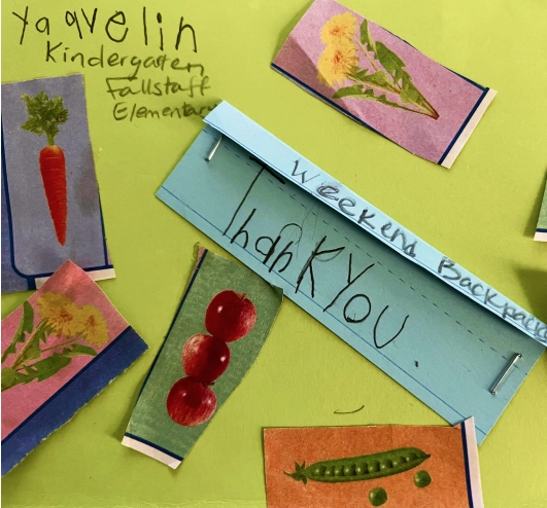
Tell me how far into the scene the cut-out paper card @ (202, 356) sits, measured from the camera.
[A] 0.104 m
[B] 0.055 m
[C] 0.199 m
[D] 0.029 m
C

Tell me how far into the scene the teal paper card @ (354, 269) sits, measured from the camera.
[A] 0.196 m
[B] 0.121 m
A

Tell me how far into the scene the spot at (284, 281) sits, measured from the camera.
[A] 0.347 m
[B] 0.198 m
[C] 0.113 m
B

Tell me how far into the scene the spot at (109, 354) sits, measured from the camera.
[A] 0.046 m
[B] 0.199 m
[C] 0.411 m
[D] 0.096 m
B

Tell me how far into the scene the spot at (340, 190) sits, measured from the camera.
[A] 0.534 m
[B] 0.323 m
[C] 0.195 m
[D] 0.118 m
C

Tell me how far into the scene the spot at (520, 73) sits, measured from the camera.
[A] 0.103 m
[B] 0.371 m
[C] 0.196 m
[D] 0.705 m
C

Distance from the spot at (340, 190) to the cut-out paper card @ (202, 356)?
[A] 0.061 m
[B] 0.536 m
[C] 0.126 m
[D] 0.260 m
A

